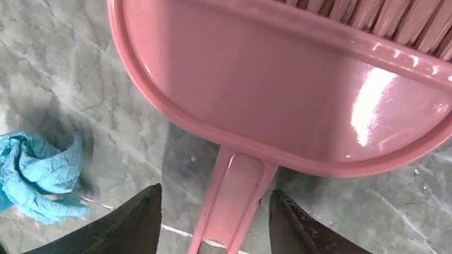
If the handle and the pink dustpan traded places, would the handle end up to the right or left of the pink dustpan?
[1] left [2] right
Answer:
2
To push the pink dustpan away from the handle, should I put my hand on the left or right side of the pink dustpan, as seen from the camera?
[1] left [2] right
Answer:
1
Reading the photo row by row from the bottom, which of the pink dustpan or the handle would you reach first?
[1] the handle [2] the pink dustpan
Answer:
1
